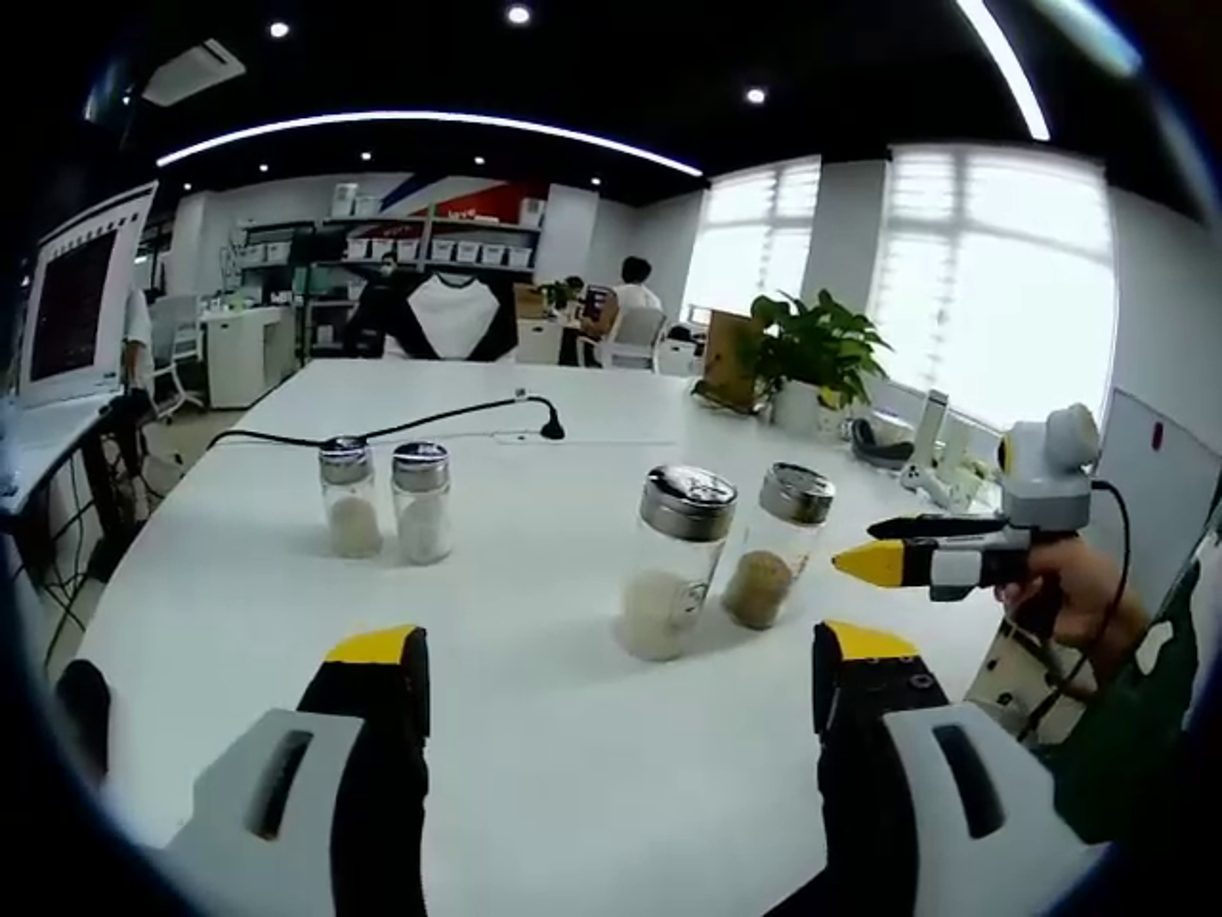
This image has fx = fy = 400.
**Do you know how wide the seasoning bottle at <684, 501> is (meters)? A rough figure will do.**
0.05

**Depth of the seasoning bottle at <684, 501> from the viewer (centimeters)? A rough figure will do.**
20

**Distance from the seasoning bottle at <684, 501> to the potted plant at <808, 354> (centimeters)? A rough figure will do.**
81

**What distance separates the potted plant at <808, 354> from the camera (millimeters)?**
856

